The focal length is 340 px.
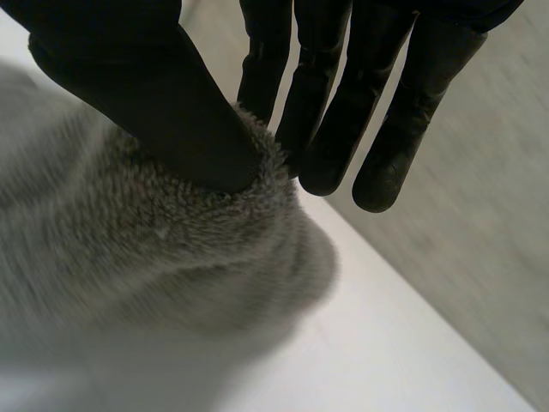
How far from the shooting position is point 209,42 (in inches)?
34.06

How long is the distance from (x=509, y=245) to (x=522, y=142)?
162mm

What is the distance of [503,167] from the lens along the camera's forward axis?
0.53 meters

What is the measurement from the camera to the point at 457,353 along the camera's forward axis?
554mm

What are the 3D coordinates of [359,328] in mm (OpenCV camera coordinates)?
(118, 166, 448)

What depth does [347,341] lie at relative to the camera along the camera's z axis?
41.7cm

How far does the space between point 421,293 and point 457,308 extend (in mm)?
59

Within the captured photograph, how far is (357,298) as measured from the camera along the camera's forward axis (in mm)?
491

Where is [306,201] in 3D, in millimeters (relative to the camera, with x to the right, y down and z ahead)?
(64, -3, 619)

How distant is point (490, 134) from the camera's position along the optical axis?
1.781 ft

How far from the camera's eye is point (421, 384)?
440 mm

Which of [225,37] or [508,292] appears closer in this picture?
[508,292]

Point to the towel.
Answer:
(129,249)

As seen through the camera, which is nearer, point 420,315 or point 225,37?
point 420,315

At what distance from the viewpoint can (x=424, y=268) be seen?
589 millimetres

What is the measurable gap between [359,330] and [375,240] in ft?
0.74

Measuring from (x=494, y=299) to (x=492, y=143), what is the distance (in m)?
0.25
